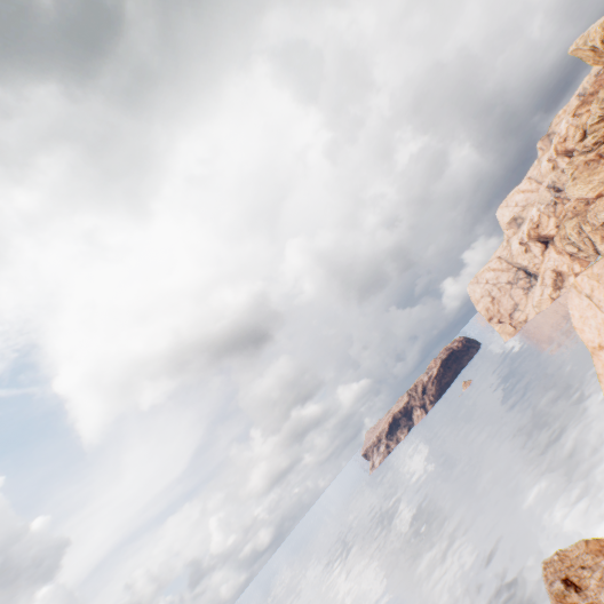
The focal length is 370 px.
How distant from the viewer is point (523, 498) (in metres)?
58.2

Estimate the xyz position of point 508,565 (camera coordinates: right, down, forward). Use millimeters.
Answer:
(27496, 34812, 49766)

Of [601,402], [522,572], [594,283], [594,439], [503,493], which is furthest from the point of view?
[503,493]

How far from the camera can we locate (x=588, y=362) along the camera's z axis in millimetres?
72826

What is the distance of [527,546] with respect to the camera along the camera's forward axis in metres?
49.1

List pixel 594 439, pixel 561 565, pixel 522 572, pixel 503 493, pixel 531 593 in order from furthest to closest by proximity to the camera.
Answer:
pixel 503 493, pixel 594 439, pixel 522 572, pixel 531 593, pixel 561 565

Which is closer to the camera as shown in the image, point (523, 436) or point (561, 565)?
point (561, 565)

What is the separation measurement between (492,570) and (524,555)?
6.24 metres

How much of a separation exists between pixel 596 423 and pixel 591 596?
2840cm

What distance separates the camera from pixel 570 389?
71.2 m

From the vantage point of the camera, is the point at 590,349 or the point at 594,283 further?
the point at 590,349

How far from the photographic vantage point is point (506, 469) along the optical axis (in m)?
70.6

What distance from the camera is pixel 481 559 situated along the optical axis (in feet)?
185

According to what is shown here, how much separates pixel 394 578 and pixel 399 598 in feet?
32.2

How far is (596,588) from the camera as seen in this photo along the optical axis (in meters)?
35.0

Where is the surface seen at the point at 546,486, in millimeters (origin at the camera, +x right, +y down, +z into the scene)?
(36391, 27249, 55099)

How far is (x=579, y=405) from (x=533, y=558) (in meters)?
29.4

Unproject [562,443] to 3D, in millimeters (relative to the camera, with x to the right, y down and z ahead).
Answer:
(42287, 22678, 59739)

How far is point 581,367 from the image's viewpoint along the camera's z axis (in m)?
73.7

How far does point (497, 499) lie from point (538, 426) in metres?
17.2

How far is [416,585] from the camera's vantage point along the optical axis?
68.6 metres

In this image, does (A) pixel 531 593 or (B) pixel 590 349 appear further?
(A) pixel 531 593

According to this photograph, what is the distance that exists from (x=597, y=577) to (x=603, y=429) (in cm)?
2415
